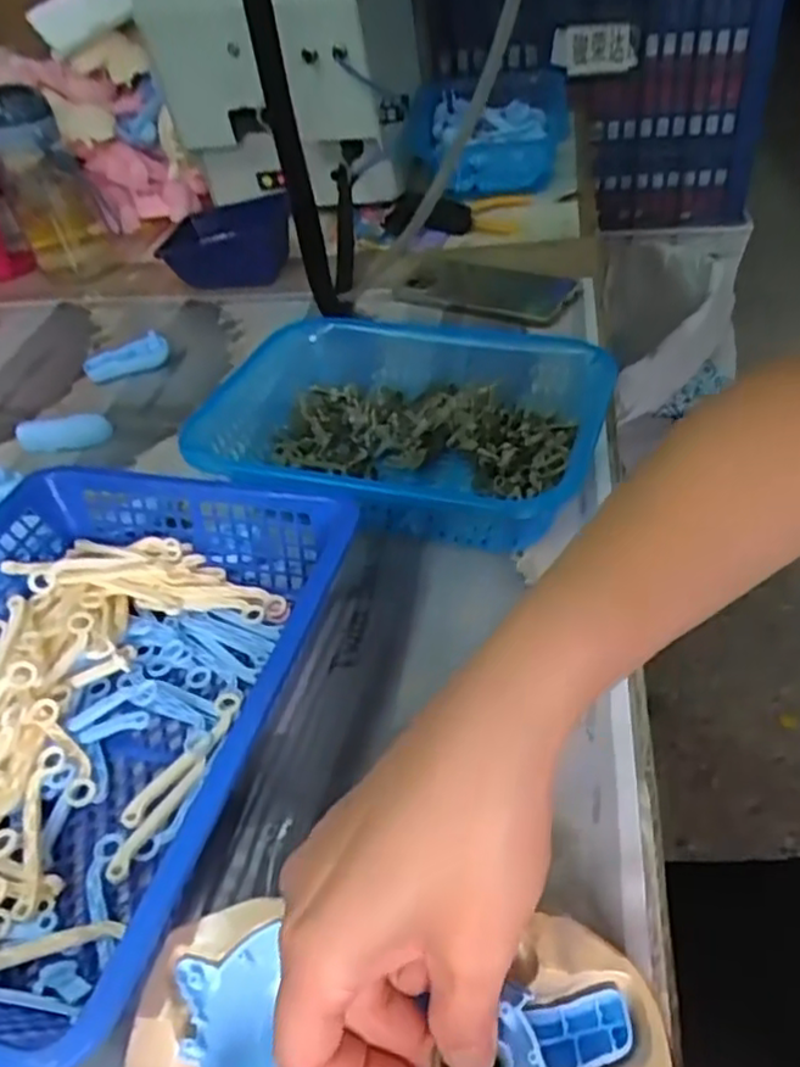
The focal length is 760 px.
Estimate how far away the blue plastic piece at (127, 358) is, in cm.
64.7
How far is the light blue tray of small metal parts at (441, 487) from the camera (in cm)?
51.7
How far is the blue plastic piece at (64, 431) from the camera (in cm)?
58.2
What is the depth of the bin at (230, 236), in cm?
78.9
